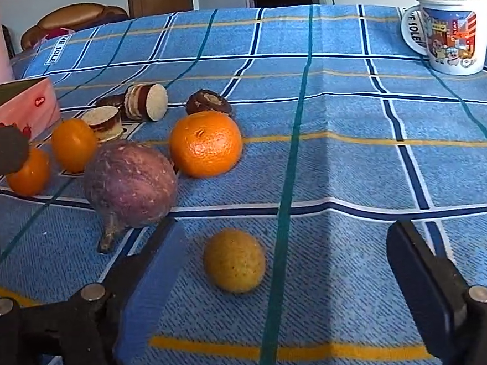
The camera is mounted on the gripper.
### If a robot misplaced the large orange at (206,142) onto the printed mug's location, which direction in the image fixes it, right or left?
left

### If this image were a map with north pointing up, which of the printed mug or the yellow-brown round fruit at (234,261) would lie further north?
the printed mug

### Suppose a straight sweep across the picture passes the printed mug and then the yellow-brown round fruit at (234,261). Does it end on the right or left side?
left

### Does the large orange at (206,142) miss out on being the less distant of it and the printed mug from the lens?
no

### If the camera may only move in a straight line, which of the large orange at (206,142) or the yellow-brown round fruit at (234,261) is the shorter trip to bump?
the yellow-brown round fruit

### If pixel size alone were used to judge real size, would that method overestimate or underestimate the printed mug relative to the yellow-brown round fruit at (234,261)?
underestimate

